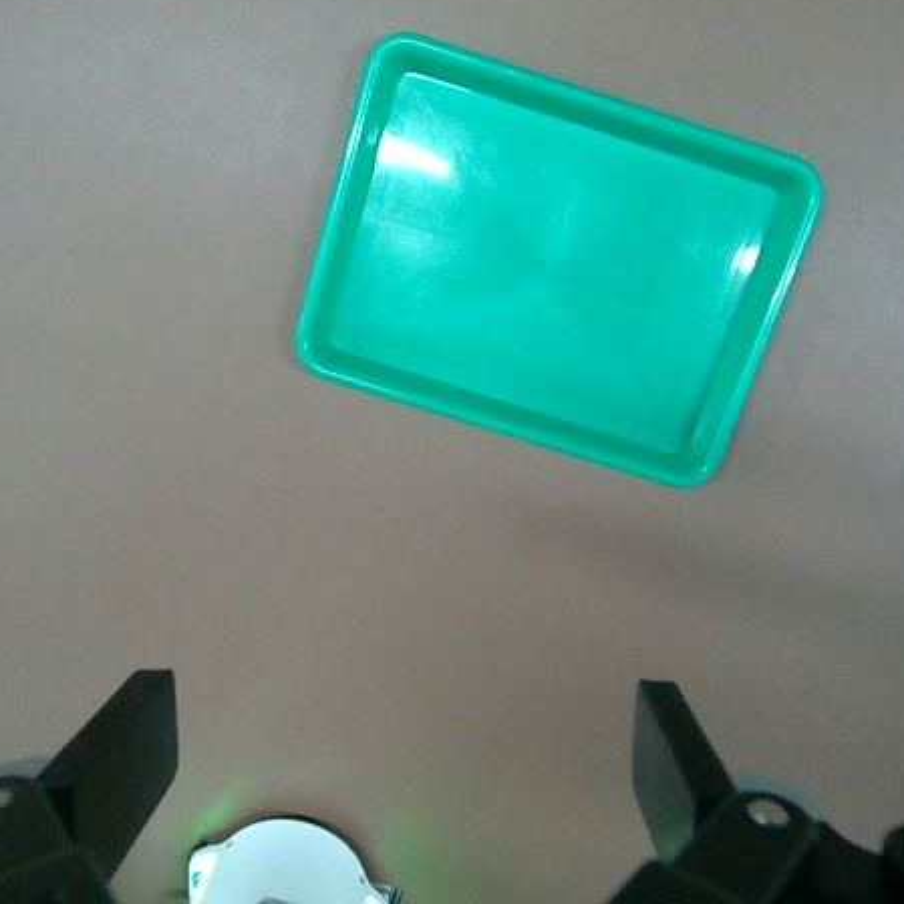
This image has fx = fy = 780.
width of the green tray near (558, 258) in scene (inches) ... 13.3
